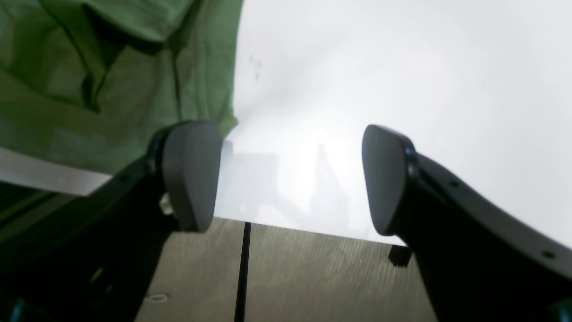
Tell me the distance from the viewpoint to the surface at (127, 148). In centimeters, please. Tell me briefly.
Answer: Its depth is about 17.3 cm.
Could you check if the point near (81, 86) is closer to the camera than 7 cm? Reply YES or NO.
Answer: NO
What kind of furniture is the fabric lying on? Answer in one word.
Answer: table
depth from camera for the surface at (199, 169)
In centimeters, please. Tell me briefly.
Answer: Roughly 8.9 cm.
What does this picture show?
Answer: A crumpled green cloth lies at the left of a white tabletop above a brown floor, with two dark gripper fingers reaching in from the bottom corners.
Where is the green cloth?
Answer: on the white table
